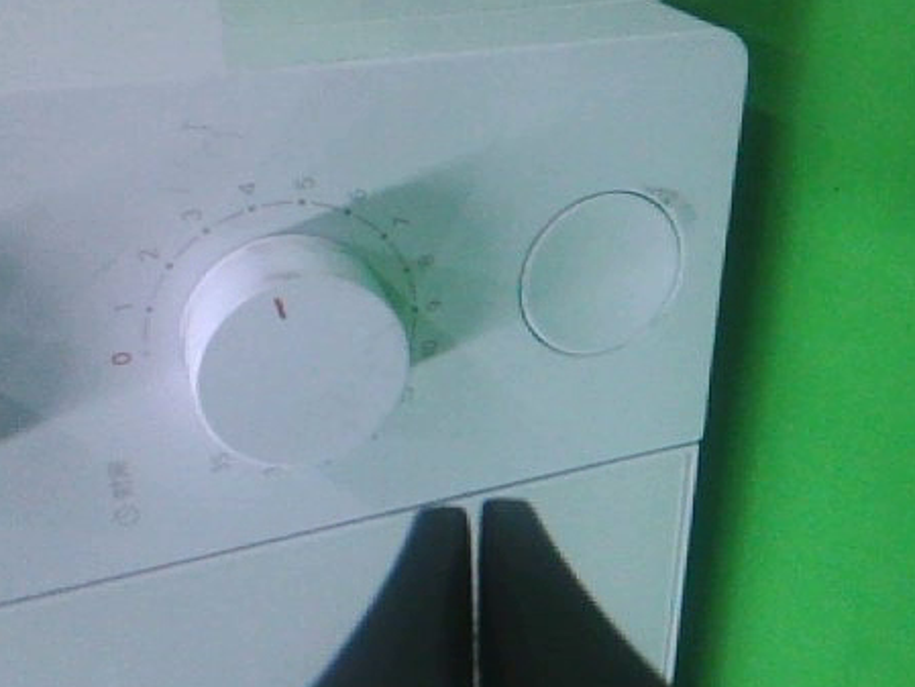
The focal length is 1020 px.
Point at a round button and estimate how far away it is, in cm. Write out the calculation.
Pixel: (602, 274)
Edges: (536, 336), (664, 208)
Span in the image = √((664 - 536)² + (336 - 208)²) = 181 px
Physical span ≈ 3.4 cm
Depth = focal length · physical span / span in the image = 1020 · 3.4 / 181 = 19.2 cm
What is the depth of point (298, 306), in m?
0.163
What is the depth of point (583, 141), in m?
0.183
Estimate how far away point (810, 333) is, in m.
0.204
